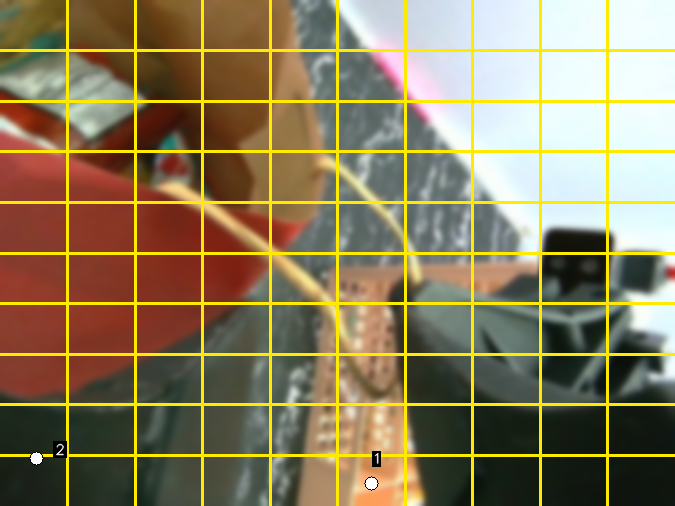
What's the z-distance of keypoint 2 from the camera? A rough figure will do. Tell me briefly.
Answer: About 4 cm.
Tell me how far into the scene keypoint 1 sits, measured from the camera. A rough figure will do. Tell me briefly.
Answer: Maybe 49 cm.
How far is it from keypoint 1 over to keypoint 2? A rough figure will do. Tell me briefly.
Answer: It's about 51 cm.
